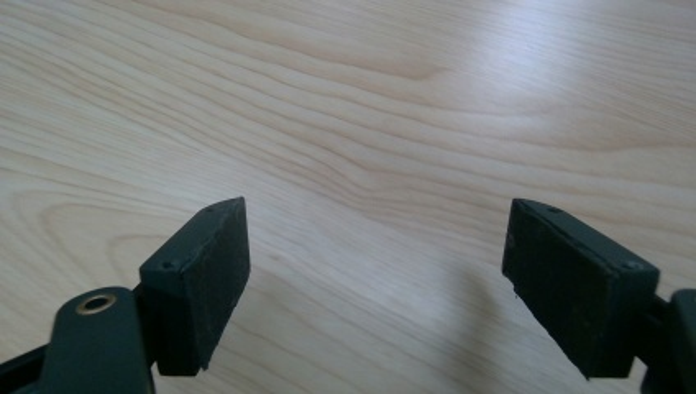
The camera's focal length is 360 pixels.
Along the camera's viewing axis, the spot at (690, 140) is 0.142 m out.
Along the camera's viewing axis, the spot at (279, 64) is 0.164 m out.
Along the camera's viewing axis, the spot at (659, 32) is 0.177 m out.
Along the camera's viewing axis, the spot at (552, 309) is 0.076 m out.
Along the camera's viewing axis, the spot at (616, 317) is 0.063 m out.
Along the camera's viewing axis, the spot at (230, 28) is 0.177 m out.
